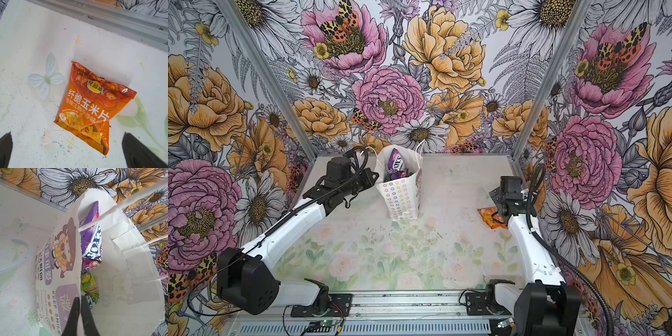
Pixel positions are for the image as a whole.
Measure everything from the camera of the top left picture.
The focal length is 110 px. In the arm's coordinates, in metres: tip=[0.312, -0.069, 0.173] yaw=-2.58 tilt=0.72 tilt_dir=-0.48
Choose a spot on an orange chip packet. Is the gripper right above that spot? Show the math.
Orange chip packet: at (90, 108)
Going straight down, the gripper lands at: (92, 114)
Offset right in the image ≈ -0.004 m
Offset up in the image ≈ 0.009 m
Image right, in the arm's axes = (cos(yaw), sin(yaw)) = (cos(-2.58), sin(-2.58)) = (-0.846, -0.533)
Image up, in the arm's axes = (-sin(yaw), cos(yaw)) = (0.533, -0.846)
Move = offset right × image right + offset up × image up = -0.004 × (-0.846, -0.533) + 0.009 × (0.533, -0.846) = (0.008, -0.005) m
New position = tip + move = (0.312, -0.069) + (0.008, -0.005) = (0.320, -0.074) m
Distance to move = √(0.008² + (-0.005)²) = 0.009 m
Lined up (within 0.02 m)? 0.009 < 0.02, so yes
